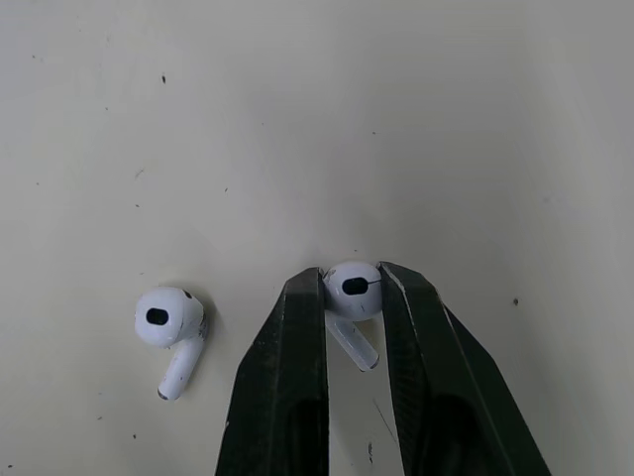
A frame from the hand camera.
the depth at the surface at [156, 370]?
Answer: Estimated at 10.9 centimeters.
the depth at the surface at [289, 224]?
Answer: Estimated at 10.8 centimeters.
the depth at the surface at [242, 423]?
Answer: Estimated at 6.1 centimeters.
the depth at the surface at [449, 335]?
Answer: Estimated at 6.9 centimeters.
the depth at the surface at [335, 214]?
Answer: Estimated at 10.7 centimeters.
